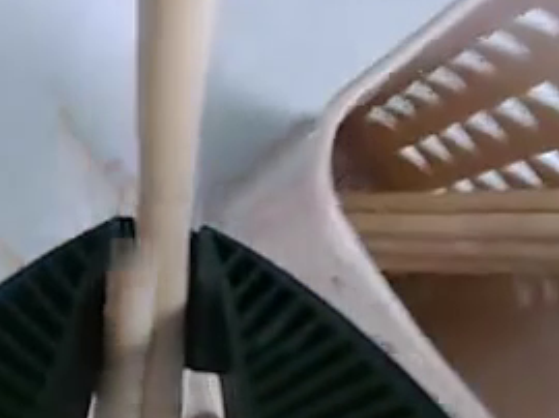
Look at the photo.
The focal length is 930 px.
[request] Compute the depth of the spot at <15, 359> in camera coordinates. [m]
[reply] About 0.106 m from the camera.
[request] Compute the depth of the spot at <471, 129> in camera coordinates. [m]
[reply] About 0.250 m from the camera.
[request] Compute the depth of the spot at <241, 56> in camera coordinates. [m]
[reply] About 0.322 m from the camera.
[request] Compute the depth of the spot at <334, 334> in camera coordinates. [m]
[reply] About 0.114 m from the camera.
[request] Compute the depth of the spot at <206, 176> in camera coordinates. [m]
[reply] About 0.315 m from the camera.
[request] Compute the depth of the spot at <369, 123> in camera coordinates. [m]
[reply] About 0.285 m from the camera.
